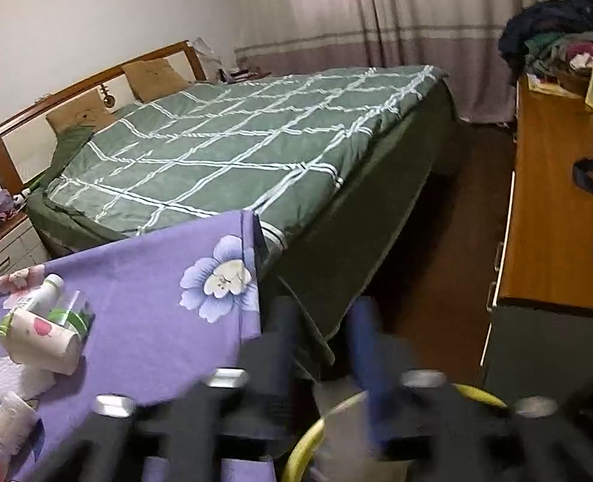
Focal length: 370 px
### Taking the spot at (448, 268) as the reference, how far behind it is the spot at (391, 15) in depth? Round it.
about 92cm

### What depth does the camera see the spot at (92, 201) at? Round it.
about 133cm

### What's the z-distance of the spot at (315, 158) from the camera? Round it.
about 108cm

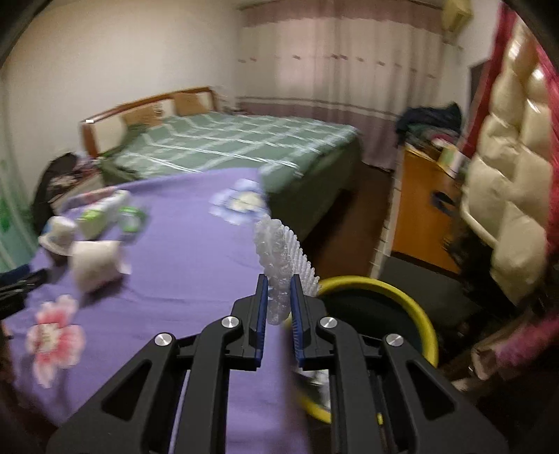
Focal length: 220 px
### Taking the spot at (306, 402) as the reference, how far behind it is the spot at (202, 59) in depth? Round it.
about 201cm

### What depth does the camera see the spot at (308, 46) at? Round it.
about 213cm

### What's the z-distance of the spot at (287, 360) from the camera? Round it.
about 18cm

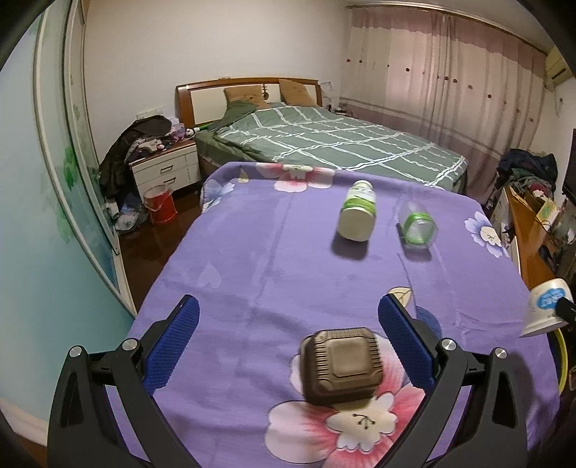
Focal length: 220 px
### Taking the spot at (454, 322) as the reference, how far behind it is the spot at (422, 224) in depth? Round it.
about 9cm

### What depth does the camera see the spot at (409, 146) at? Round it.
about 148cm

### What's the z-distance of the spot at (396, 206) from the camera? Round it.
about 39cm

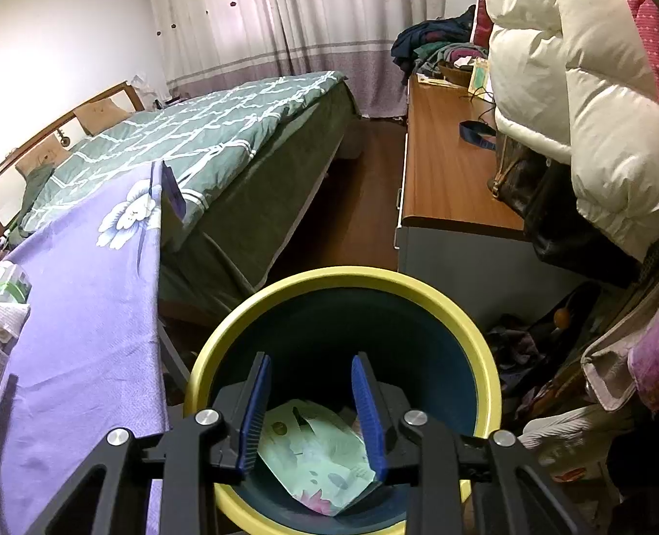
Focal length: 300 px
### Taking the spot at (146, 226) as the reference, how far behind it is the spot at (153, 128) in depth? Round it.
about 130cm

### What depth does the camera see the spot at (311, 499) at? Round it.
about 21cm

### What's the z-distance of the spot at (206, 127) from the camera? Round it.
about 116cm

